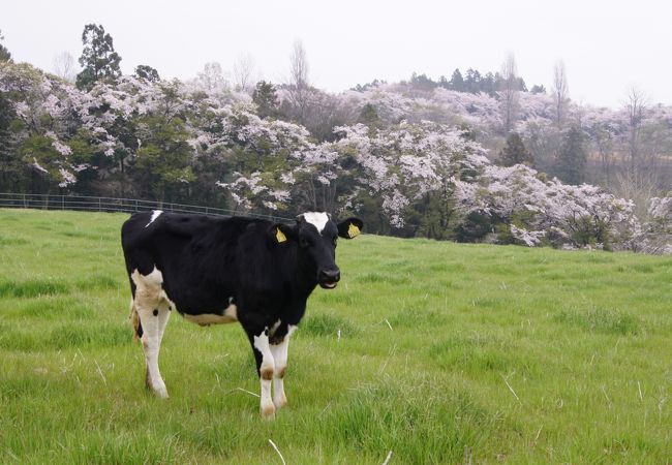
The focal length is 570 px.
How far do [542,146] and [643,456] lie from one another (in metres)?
74.9

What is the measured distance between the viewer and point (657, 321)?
27.9ft

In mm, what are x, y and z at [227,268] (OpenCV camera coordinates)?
(-922, 304, 4898)

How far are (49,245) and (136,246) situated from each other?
465 inches

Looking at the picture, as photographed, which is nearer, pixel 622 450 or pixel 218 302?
pixel 622 450

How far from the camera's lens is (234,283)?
15.9 ft

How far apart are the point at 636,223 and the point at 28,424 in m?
42.7

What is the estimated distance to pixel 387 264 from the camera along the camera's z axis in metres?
15.1

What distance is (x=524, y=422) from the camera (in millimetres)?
4211

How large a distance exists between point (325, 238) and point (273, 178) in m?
34.7

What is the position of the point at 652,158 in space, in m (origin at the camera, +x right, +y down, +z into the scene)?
(42.71, -9.96, 77.38)

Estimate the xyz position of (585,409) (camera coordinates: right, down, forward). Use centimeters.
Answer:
(200, 142, 461)

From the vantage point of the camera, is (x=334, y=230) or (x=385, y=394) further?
(x=334, y=230)

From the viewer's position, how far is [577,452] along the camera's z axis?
12.1ft

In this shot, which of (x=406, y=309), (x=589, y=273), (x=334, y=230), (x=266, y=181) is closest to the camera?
(x=334, y=230)

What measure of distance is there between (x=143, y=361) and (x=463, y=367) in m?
3.28

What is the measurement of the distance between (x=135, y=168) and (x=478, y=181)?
25.1 m

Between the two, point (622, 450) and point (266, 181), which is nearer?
point (622, 450)

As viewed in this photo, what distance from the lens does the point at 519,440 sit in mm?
3854

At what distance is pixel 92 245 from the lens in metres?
16.5

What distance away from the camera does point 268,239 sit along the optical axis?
16.3 ft

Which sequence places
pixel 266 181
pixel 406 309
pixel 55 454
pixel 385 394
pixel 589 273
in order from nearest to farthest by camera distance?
pixel 55 454 < pixel 385 394 < pixel 406 309 < pixel 589 273 < pixel 266 181

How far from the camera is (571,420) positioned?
14.4 feet
